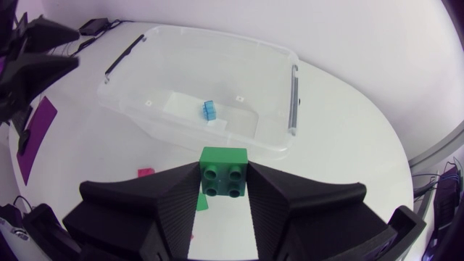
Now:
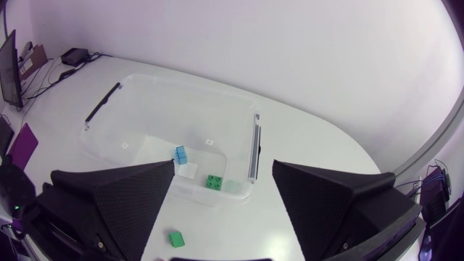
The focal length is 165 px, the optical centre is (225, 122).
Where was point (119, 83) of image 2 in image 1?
[143, 35]
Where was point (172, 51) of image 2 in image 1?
[199, 11]
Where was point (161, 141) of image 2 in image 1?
[188, 97]
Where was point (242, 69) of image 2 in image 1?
[273, 28]
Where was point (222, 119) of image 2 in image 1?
[256, 71]
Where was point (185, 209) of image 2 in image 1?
hidden
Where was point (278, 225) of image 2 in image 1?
hidden
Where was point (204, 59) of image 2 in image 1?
[232, 18]
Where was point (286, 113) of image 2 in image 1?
[318, 76]
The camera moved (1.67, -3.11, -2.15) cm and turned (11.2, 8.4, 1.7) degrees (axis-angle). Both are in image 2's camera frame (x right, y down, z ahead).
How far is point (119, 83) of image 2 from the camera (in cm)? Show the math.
Match in image 1: (143, 35)
Lens distortion: too large to triangulate
Depth by eye ~ 27.0 cm
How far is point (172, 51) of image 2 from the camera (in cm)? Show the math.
Match in image 1: (199, 11)
Lens distortion: too large to triangulate
Depth by eye ~ 58.1 cm
